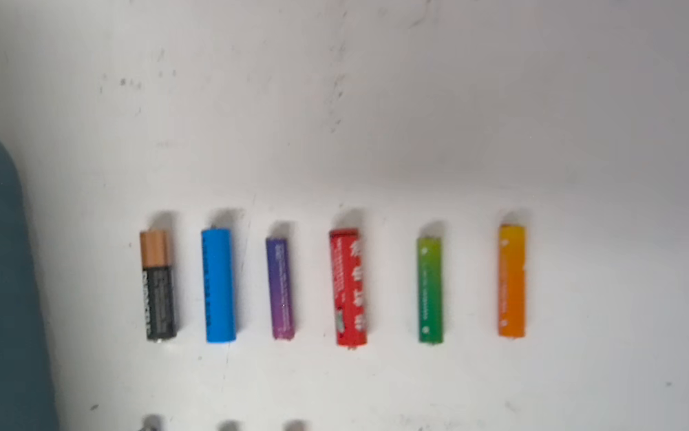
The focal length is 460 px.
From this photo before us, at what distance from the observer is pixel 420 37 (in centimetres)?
21.9

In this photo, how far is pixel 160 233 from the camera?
7.87 inches

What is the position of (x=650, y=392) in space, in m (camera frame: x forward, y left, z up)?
(0.208, -0.120, -0.068)

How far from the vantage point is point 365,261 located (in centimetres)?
21.0

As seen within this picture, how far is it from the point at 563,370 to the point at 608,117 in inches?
3.86

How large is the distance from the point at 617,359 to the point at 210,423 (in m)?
0.175

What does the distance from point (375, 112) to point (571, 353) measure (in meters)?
0.125

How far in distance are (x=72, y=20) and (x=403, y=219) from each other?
7.21 inches

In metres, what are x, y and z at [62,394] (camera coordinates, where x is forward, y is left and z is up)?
(0.203, 0.141, -0.083)

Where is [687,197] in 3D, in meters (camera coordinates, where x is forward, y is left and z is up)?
(0.215, -0.132, 0.005)

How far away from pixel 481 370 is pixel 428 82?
0.117m

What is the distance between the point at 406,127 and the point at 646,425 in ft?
0.490

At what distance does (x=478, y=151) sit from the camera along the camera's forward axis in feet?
0.705

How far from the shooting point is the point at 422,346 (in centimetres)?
20.8

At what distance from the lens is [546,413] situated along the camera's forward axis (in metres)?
0.207

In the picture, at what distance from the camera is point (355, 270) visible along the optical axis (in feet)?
0.652

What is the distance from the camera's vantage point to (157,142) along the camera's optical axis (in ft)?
0.699

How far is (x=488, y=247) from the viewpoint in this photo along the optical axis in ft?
0.694
